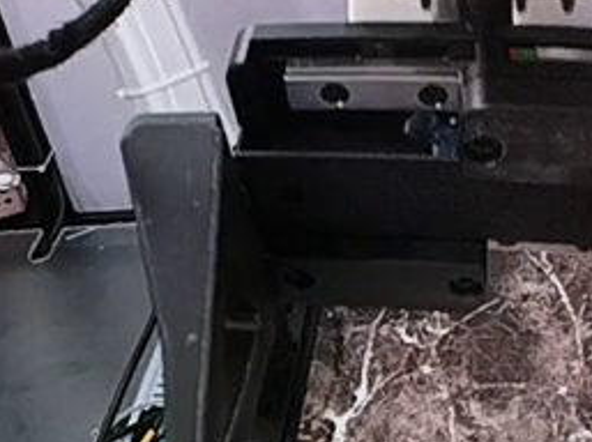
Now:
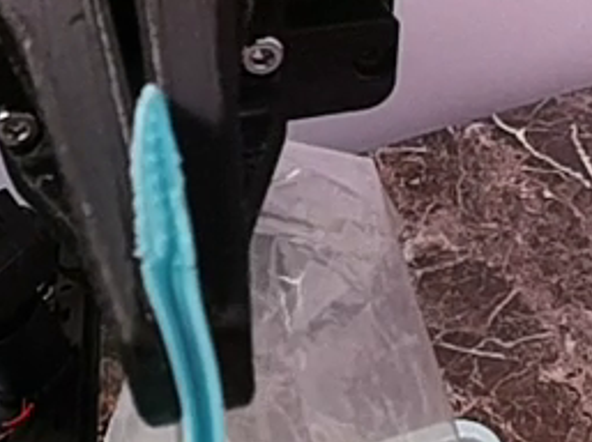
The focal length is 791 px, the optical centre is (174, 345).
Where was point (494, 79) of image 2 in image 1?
out of view
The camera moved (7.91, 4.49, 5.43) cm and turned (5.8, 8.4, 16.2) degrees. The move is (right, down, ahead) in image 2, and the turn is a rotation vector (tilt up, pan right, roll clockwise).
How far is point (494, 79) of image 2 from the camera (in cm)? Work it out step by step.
Match in image 1: out of view, so can't triangulate
Depth by eye ~ 63.1 cm
